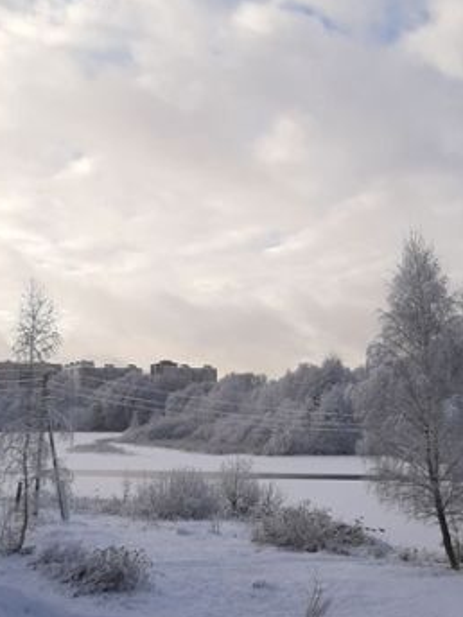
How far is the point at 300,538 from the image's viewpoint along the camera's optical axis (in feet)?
69.1

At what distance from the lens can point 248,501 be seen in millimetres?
28934

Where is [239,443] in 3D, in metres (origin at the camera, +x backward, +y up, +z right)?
(-60.67, -11.46, 0.69)

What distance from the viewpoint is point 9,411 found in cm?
2203

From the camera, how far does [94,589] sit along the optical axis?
12860 mm

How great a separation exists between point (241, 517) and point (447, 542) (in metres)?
12.0

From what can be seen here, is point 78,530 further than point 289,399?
No

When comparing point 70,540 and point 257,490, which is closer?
point 70,540

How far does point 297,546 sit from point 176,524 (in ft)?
17.1

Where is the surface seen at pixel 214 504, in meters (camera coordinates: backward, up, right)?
(-28.61, -7.85, -0.68)

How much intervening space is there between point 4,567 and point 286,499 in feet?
57.1

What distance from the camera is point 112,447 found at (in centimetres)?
5816

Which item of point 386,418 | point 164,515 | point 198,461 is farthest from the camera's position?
point 198,461

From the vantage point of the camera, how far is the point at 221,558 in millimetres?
17199

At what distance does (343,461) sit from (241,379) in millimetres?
23972

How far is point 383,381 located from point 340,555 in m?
5.30

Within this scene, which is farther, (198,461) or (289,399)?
(289,399)

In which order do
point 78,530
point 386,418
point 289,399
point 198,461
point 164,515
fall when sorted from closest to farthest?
1. point 386,418
2. point 78,530
3. point 164,515
4. point 198,461
5. point 289,399

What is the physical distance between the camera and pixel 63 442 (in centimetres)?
2312

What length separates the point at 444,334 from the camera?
18.1 metres

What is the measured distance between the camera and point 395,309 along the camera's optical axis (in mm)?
18616

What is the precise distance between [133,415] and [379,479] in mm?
61099

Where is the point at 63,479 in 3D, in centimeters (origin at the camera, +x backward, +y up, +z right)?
(-2244, -535, -521)
